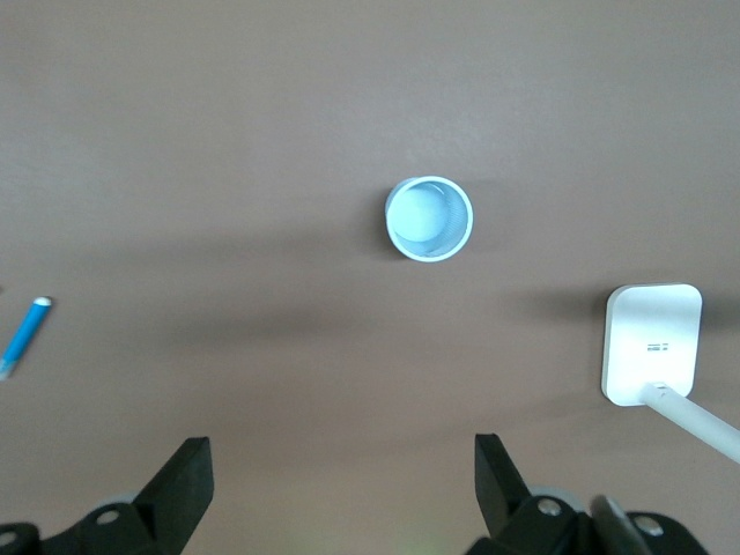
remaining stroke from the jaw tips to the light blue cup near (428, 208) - 40.6cm
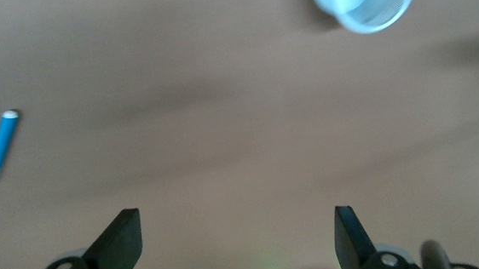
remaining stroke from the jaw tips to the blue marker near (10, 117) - 29.0cm
